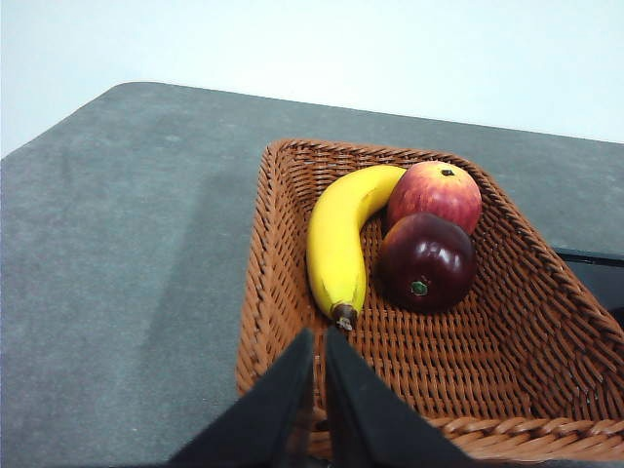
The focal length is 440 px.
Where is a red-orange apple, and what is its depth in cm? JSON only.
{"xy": [436, 187], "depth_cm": 31.9}
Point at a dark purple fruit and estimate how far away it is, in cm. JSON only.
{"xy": [427, 257], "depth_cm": 27.4}
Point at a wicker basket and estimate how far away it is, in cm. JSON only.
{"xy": [517, 370], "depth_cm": 26.6}
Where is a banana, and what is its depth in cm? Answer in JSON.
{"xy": [334, 257], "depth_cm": 27.5}
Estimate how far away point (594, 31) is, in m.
0.64
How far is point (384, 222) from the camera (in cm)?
37.7
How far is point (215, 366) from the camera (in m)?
0.25
